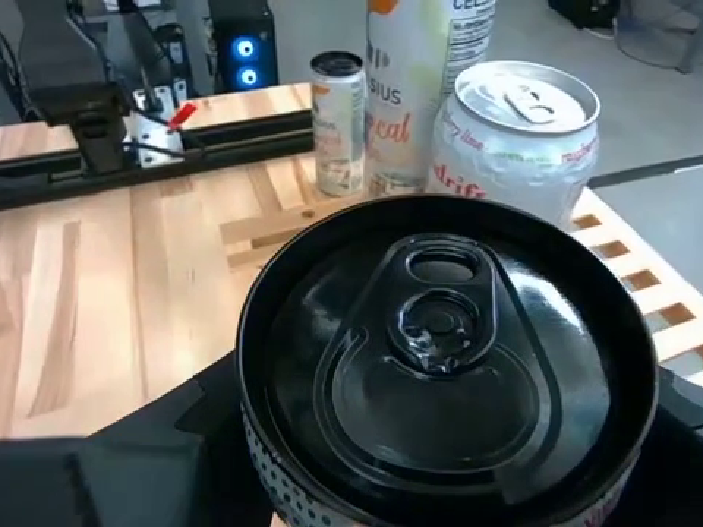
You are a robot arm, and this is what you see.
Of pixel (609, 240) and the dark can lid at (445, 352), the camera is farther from pixel (609, 240).
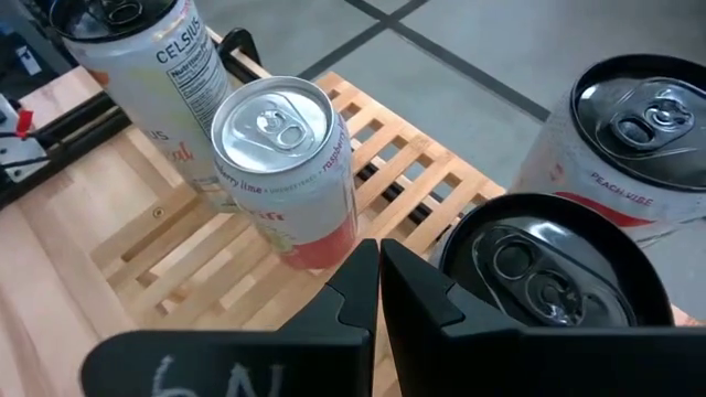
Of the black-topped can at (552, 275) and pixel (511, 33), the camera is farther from pixel (511, 33).
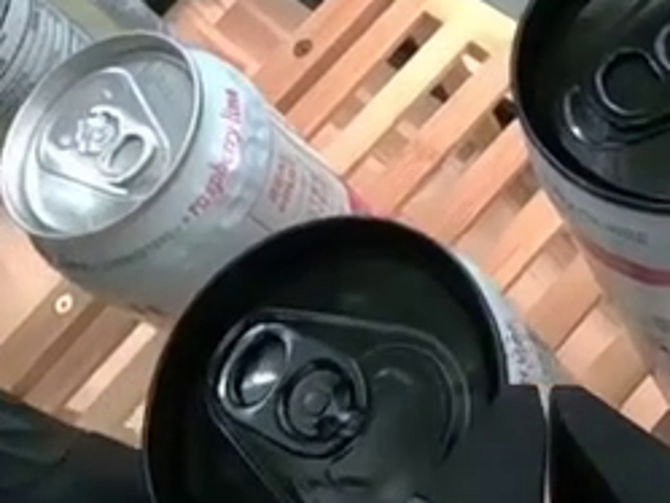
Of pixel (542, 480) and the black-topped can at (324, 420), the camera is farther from the black-topped can at (324, 420).
